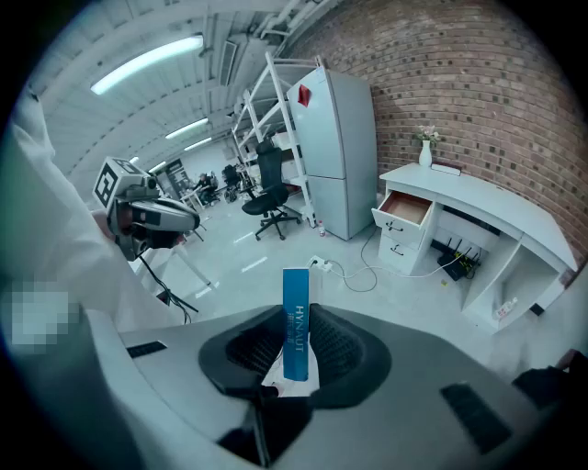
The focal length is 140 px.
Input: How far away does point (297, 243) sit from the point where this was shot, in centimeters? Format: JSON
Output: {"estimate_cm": 177}
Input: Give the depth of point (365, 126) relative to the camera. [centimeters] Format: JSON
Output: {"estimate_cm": 101}
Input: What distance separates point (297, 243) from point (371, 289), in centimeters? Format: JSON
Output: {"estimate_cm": 101}
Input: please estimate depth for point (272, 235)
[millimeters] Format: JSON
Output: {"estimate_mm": 2063}
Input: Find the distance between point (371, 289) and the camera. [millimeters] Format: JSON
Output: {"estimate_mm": 1058}
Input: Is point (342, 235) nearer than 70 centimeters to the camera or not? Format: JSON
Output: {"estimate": false}
